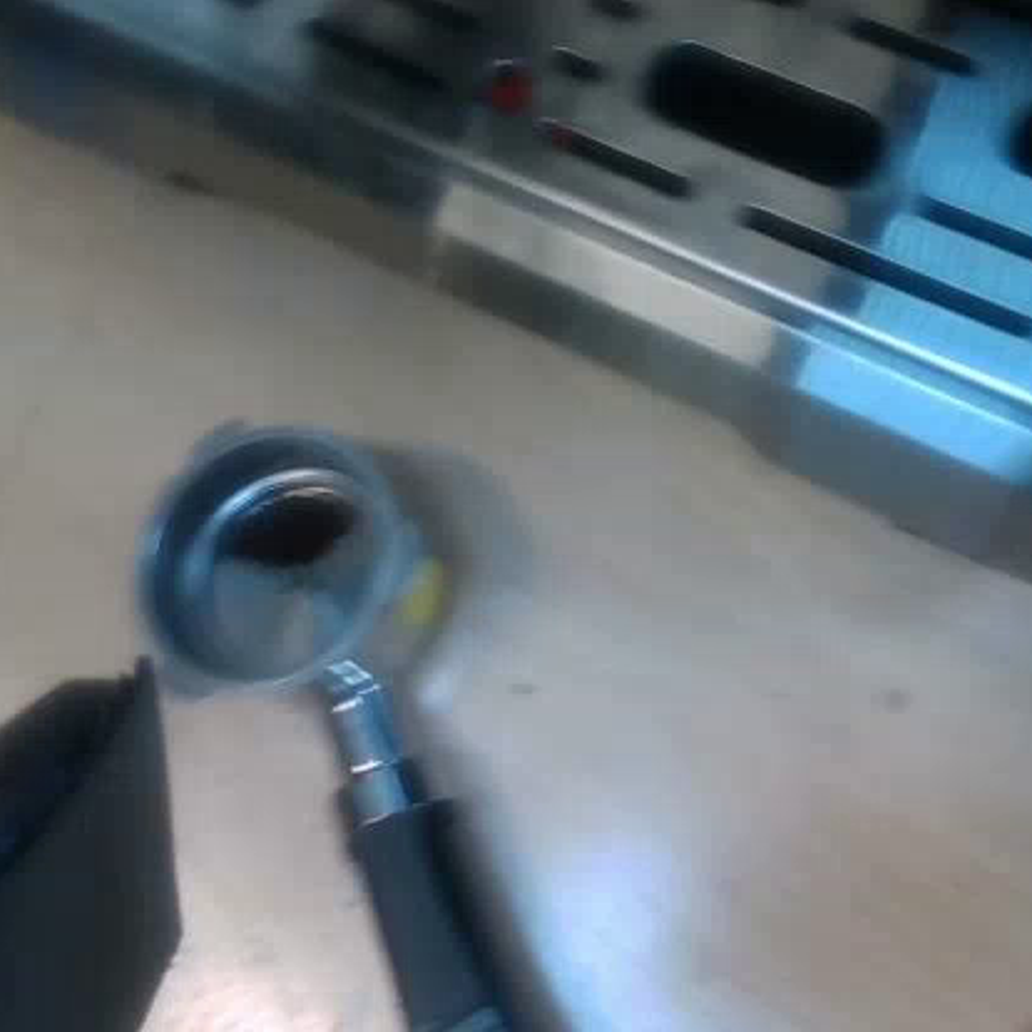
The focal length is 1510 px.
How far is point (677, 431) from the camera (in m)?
0.371
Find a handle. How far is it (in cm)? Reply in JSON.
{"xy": [438, 968], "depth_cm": 32.1}
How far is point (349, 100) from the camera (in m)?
0.344
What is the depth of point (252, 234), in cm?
40.1
